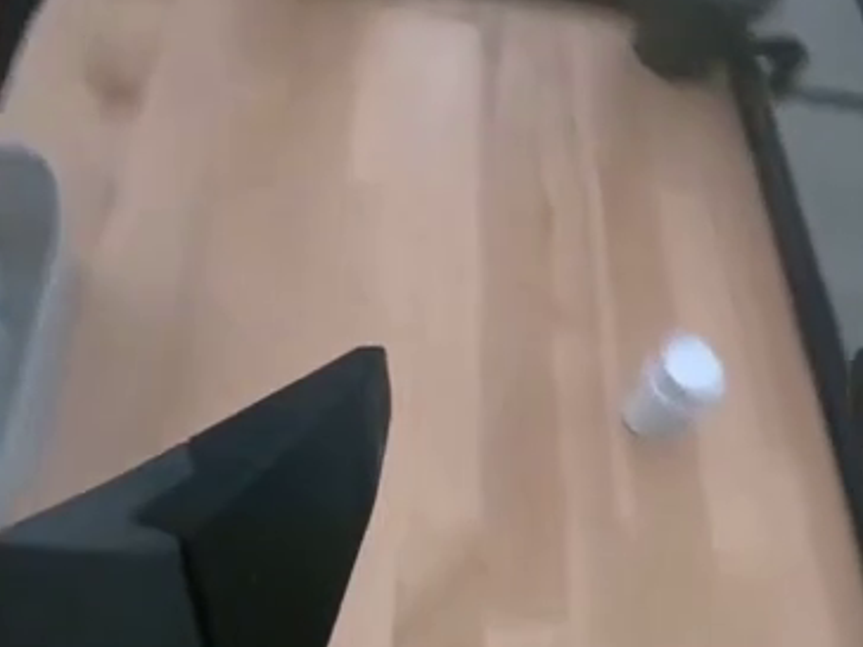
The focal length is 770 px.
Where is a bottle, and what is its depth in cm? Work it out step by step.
Position in the image: (679, 392)
Edge pixels: (646, 368), (703, 414)
Apparent size = sqrt((703 - 646)**2 + (414 - 368)**2) = 73 px
Real size ~ 4.3 cm
Distance = focal length * real size / apparent size = 770 * 4.3 / 73 = 45.4 cm
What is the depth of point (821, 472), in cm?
51.0
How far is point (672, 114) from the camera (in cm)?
67.2
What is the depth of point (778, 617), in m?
0.448
